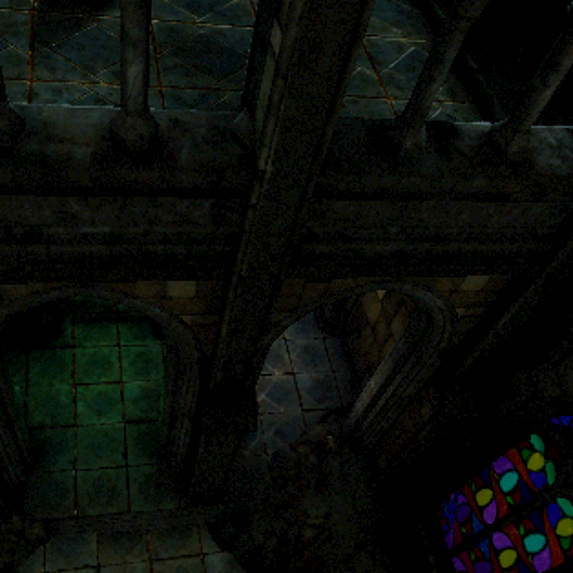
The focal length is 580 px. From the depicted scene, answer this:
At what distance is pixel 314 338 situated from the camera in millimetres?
11687

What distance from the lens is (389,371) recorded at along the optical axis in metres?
8.43

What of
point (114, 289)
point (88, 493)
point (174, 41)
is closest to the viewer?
point (114, 289)

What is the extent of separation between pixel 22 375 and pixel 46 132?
258 inches

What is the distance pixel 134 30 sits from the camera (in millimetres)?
3964

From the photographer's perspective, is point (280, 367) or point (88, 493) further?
point (280, 367)

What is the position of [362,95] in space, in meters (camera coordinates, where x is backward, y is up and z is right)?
(-7.53, 2.19, 0.85)

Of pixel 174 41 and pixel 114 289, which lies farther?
pixel 174 41

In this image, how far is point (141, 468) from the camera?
907 centimetres

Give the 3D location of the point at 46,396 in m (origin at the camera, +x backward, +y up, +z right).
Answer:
(-9.48, -1.89, -4.12)

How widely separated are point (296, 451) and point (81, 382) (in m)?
3.96

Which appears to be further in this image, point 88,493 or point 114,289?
point 88,493

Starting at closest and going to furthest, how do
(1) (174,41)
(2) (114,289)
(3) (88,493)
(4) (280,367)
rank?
1. (2) (114,289)
2. (1) (174,41)
3. (3) (88,493)
4. (4) (280,367)

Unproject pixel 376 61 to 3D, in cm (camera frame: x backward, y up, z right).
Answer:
(-813, 277, 109)

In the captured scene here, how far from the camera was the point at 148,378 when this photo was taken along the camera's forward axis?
1020cm

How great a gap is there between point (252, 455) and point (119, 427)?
91.5 inches

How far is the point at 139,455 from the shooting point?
9.22m

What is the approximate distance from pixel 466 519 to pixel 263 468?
12.3ft

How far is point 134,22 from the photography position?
12.9 ft

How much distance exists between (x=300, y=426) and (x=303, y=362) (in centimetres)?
140

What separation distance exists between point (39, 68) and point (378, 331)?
656cm

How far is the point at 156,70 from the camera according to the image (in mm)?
6974

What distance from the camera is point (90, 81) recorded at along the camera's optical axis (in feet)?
21.6
